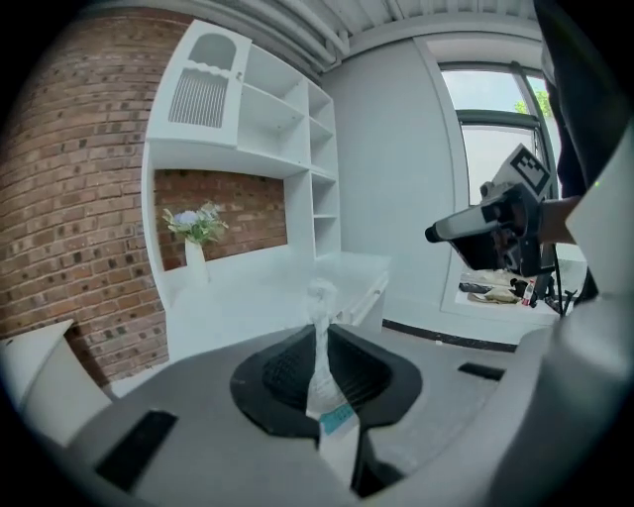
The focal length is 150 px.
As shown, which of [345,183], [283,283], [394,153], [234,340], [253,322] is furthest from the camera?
[345,183]

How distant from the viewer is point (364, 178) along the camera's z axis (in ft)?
3.828

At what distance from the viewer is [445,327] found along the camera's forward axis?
925 millimetres

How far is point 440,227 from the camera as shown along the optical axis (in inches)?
6.01

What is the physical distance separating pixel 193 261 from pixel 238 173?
0.549 metres

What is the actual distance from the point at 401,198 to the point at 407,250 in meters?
0.399

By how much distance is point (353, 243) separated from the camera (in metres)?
1.353

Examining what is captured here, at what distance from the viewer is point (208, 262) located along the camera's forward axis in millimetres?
626

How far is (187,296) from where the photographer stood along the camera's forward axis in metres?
0.434

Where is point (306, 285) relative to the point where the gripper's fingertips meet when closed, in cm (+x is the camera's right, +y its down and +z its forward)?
(-5.5, 7.5, 43.7)

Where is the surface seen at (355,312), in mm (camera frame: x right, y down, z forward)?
(122, 209, 481)

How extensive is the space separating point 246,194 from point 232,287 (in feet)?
1.842

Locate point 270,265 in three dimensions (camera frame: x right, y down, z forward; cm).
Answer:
(-26.5, 7.9, 79.4)

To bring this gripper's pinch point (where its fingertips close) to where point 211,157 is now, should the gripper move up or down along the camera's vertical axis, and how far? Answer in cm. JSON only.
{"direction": "up", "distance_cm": 42.7}

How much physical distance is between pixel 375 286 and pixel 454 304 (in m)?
0.828

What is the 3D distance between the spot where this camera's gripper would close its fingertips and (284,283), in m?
0.484

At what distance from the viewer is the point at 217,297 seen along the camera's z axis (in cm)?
44.7

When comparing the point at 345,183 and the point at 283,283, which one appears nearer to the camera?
the point at 283,283

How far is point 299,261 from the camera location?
2.821 ft

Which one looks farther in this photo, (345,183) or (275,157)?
(345,183)

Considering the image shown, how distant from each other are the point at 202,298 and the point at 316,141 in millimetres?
1211

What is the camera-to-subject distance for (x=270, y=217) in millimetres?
959

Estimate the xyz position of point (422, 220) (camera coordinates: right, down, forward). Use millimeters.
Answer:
(752, -228, 953)

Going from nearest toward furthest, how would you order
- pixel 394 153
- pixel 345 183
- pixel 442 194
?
pixel 442 194 → pixel 394 153 → pixel 345 183

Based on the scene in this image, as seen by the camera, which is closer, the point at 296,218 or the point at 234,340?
the point at 234,340

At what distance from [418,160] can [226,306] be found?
138.7cm

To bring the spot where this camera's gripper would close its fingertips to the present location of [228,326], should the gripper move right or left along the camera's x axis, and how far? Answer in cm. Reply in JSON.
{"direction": "left", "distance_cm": 23.2}
